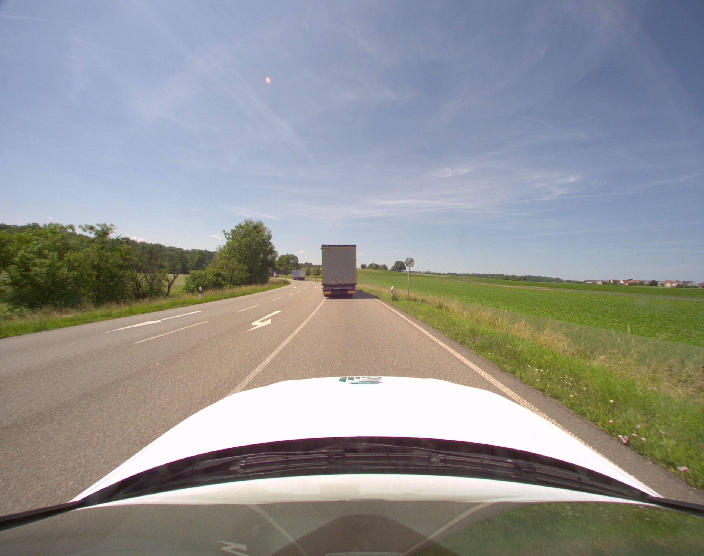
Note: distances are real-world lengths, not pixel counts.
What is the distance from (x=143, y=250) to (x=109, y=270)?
16.8 feet

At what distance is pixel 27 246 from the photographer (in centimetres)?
1644

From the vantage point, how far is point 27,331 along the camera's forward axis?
7776 mm

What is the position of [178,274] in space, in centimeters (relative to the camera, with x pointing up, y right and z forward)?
(23, -1792, 2648)

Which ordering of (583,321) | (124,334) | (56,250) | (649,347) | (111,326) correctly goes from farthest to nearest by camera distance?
1. (583,321)
2. (56,250)
3. (649,347)
4. (111,326)
5. (124,334)

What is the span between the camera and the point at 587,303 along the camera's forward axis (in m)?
37.6

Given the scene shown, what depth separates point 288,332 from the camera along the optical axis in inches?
297

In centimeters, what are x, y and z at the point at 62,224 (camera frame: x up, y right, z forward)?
(338, -1955, 1750)

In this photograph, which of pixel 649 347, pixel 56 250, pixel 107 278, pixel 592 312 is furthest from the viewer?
pixel 592 312

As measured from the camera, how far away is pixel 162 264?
2382 centimetres

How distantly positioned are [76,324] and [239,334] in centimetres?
654

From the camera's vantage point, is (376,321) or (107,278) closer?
(376,321)

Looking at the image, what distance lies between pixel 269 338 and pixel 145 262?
935 inches

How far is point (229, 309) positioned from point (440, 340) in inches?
434

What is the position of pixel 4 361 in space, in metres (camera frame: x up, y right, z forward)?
(-1.59, -6.65, 4.96)

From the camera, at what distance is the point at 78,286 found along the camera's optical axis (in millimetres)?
16856

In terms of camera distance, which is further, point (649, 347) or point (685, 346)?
point (685, 346)

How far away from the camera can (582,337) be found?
39.5 ft

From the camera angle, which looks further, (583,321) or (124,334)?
(583,321)

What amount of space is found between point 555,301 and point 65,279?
5189 cm

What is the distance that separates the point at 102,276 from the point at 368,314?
1849 cm

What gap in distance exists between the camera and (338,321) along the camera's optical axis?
9318 mm

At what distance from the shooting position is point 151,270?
74.5 feet
